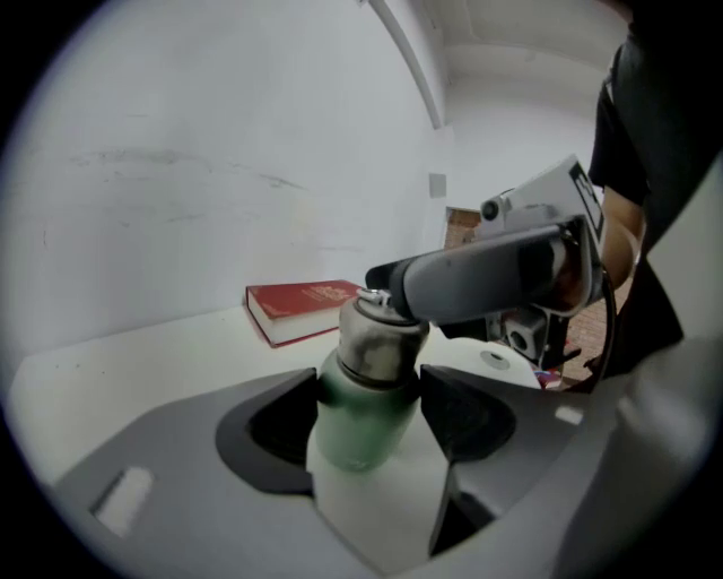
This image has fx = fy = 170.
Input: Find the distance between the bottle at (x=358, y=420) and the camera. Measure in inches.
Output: roughly 3.7 inches
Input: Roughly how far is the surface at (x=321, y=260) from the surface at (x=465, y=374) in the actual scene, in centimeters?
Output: roughly 49.1 centimeters
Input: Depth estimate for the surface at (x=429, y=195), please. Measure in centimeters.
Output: roughly 136.4 centimeters
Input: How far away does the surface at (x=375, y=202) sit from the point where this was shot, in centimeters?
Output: roughly 68.5 centimeters
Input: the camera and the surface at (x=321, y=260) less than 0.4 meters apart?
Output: no
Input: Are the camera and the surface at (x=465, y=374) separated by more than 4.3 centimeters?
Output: yes
